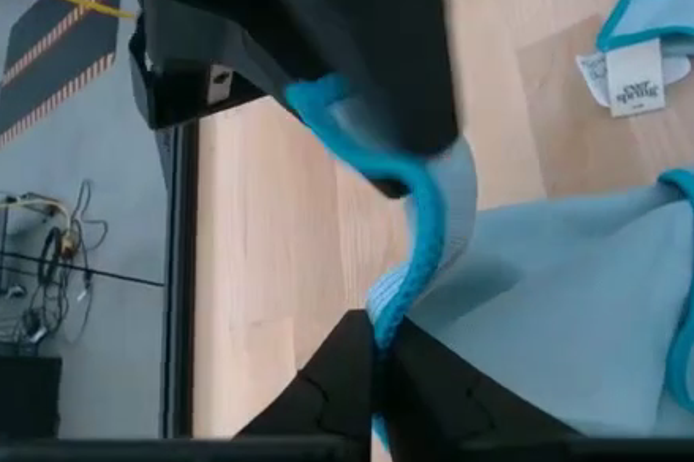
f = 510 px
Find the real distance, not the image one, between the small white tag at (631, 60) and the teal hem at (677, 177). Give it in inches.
3.1 inches.

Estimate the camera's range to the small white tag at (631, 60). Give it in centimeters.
26.6 centimeters.

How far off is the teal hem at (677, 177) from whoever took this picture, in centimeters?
22.6 centimeters.

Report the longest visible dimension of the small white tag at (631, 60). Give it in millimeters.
35 millimeters.

